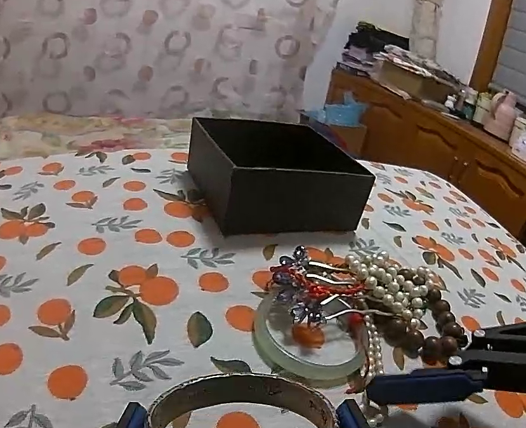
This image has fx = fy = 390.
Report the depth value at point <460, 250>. 38.1 cm
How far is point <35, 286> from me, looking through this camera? 21.3 cm
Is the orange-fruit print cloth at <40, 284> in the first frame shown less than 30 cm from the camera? yes
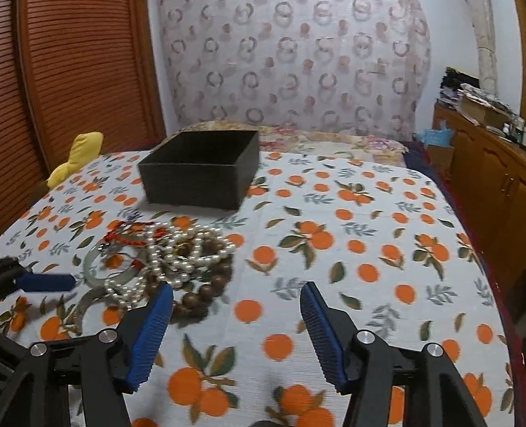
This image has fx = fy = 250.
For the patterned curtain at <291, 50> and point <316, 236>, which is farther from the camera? the patterned curtain at <291, 50>
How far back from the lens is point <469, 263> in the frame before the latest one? 36.0 cm
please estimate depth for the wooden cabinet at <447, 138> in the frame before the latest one 160.8 cm
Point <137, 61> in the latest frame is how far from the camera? 107.0 cm
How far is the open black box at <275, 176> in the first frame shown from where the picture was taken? 28.8 cm
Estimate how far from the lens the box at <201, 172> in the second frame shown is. 26.7 cm
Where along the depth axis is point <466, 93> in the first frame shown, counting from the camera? 182.3 cm
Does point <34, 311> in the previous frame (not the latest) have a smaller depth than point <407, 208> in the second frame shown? yes
